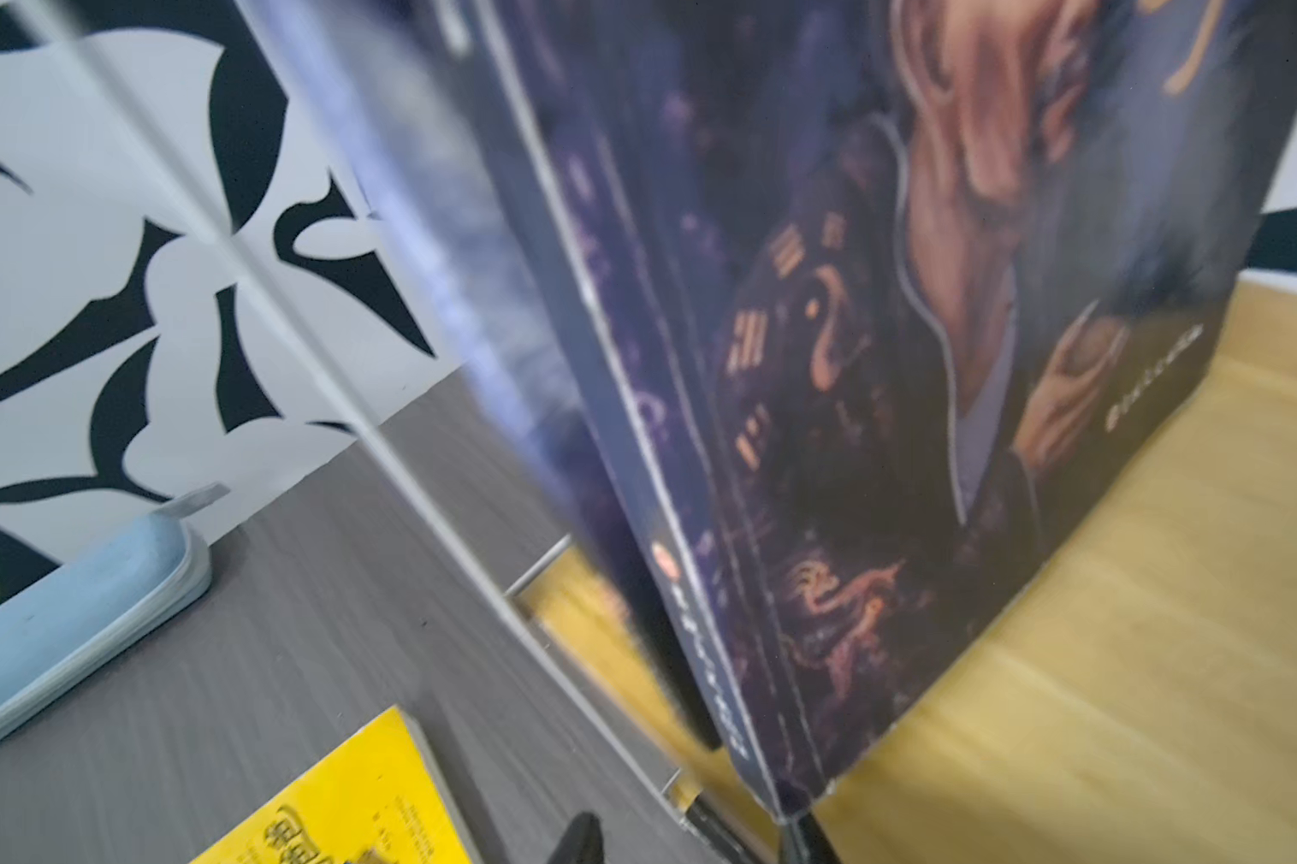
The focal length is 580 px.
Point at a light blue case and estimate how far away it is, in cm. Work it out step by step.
Position in the image: (55, 627)
Opposite edges: (43, 578), (100, 667)
Span in pixels = √((100 − 43)² + (667 − 578)²) = 106 px
True span ≈ 7.5 cm
Depth = focal length × true span / span in pixels = 580 × 7.5 / 106 = 41.0 cm
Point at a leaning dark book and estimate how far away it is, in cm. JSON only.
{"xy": [891, 433], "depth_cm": 8.2}
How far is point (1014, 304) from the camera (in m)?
0.09
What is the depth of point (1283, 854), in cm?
9.1
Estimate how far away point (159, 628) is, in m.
0.41
